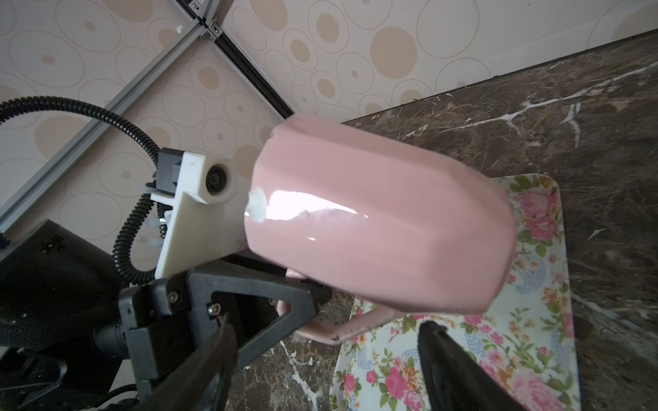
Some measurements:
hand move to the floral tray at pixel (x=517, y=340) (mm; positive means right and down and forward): (171, 108, 74)
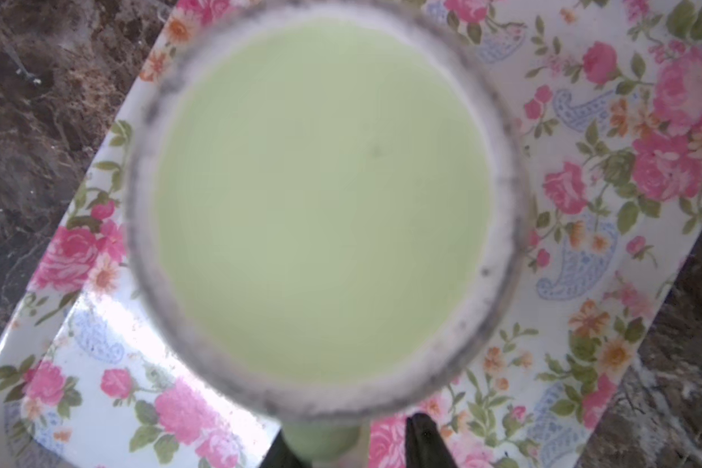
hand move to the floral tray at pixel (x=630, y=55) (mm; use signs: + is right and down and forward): (112, -74, 107)
